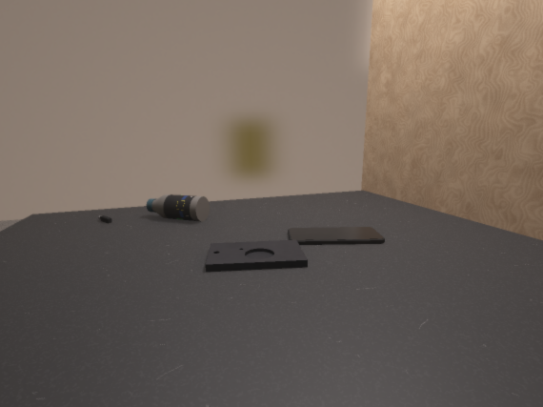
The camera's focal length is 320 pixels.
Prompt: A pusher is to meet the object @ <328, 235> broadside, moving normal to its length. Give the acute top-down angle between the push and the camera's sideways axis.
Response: 89°

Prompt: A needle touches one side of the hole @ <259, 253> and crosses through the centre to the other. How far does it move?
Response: 41 mm

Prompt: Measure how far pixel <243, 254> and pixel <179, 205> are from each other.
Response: 262 mm

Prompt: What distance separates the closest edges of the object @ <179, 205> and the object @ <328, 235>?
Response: 191 mm

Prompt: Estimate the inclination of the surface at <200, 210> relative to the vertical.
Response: 0°

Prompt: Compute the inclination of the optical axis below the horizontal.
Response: 12°

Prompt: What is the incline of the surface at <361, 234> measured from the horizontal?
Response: 1°

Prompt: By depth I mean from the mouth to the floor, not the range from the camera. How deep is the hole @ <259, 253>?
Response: 5 mm

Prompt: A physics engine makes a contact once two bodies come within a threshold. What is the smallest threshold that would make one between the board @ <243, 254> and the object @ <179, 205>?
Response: 160 mm

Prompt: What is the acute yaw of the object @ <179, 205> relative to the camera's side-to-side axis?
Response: 20°

